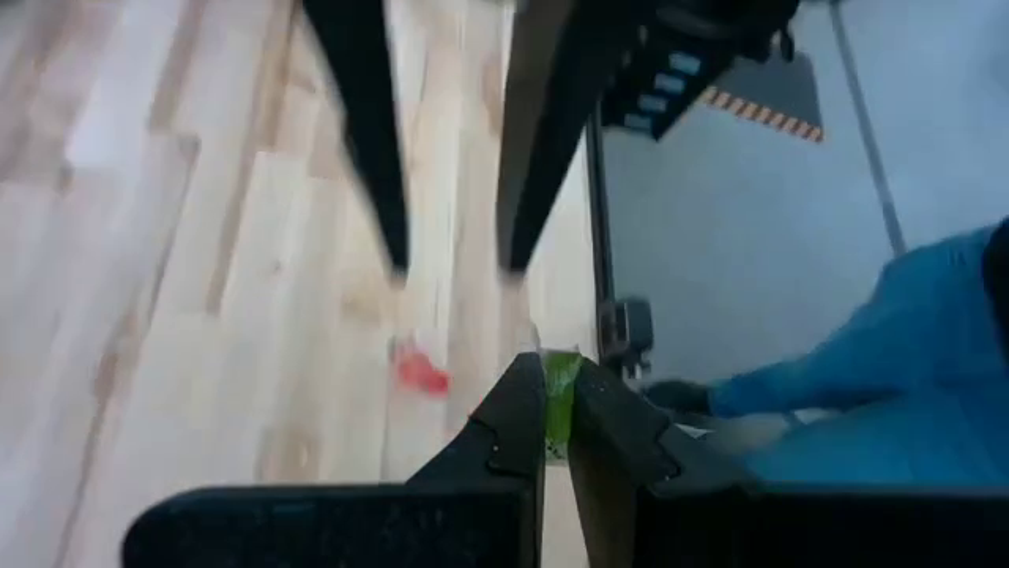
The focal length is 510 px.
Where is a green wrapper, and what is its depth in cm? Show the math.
Position in the image: (562, 363)
Endpoints: (561, 352), (561, 459)
Size in the image = 459 − 352 = 107 px
Actual size ≈ 2.1 cm
Depth = focal length × actual size ÷ size in the image = 510 × 2.1 ÷ 107 = 10.0 cm
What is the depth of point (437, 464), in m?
0.062
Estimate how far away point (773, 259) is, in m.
1.978
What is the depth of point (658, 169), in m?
1.949
